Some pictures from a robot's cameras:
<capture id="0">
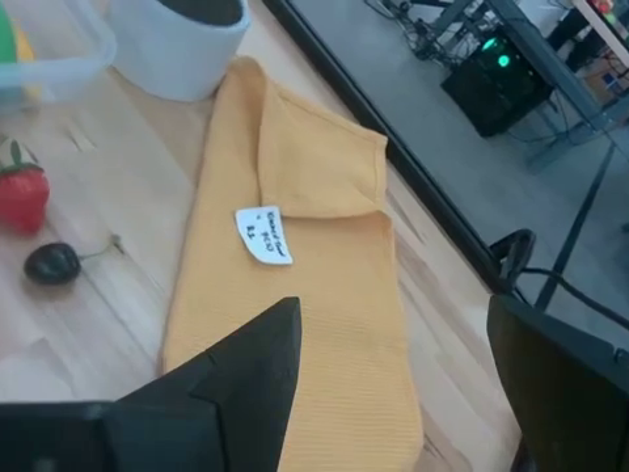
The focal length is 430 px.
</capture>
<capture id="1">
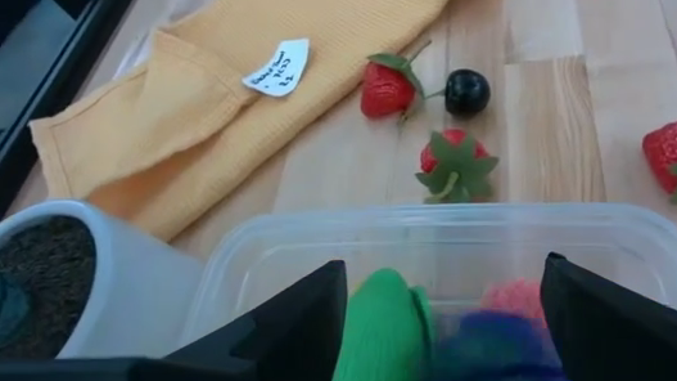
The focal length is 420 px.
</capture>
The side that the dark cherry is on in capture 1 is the right.
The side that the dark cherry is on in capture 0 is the left.
